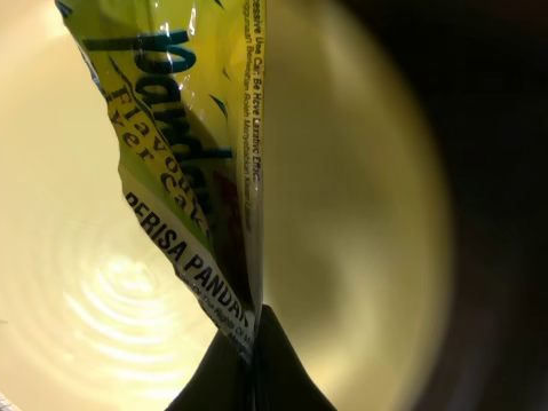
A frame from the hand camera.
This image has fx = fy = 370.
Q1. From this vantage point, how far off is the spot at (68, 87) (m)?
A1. Roughly 0.116 m.

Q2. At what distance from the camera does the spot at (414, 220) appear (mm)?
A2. Roughly 133 mm.

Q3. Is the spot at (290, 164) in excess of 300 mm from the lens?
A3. Nope.

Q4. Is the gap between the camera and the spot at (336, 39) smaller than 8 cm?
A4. Nope.

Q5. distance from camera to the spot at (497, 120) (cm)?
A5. Roughly 12.9 cm.

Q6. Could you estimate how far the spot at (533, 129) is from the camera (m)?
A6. Roughly 0.131 m.

